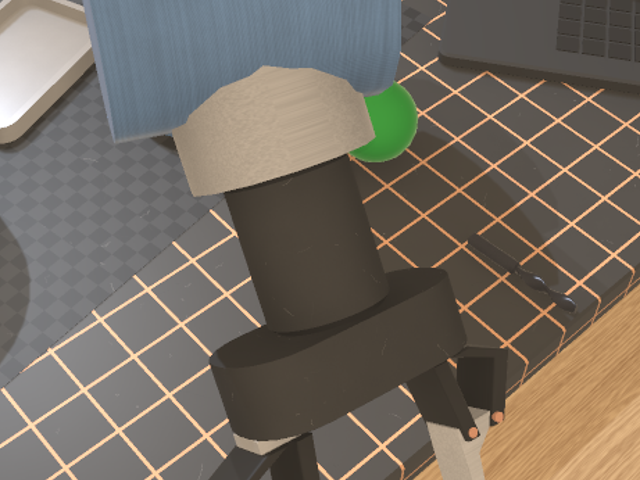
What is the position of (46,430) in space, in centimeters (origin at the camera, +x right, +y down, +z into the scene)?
(-14.8, 10.4, 57.7)

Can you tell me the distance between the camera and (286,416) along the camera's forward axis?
388 mm

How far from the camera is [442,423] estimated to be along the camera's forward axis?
453 mm

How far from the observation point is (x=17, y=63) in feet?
2.50

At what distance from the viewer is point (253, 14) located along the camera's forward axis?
35.8 cm

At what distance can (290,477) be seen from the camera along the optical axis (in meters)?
0.41

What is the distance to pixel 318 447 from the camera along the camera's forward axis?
0.57 metres

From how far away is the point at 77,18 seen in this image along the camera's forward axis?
31.13 inches

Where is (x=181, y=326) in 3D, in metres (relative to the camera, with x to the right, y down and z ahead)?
(-0.082, 0.051, 0.622)

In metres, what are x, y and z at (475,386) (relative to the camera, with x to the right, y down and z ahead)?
(0.068, 0.064, 0.461)

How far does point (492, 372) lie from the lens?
45.2cm

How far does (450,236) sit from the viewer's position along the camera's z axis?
0.67 meters
